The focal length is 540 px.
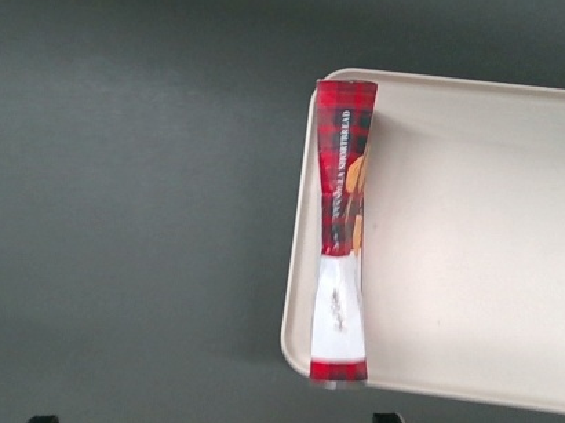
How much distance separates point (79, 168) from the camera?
480 mm

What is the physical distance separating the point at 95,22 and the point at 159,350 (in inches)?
11.83

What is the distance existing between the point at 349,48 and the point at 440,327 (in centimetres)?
25.0

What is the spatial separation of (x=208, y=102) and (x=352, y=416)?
1.001 ft

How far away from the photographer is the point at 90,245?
47.9cm

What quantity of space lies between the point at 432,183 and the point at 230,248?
0.181 metres

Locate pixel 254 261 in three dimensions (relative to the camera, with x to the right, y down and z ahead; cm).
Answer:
(-2.5, 4.4, 47.1)

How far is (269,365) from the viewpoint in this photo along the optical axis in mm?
471

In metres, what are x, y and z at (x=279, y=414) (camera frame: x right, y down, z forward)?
(-0.003, 0.183, 0.470)

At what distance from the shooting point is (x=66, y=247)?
0.480 m

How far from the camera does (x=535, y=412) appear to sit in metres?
0.459

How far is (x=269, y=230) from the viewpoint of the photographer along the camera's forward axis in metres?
0.471

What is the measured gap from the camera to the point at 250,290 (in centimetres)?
47.2

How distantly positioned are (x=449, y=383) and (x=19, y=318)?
395 millimetres

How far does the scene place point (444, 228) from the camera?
0.461 metres

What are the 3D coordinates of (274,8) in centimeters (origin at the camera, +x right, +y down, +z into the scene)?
(-0.7, -17.3, 47.1)

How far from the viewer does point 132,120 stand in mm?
477

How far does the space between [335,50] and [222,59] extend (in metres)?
0.097
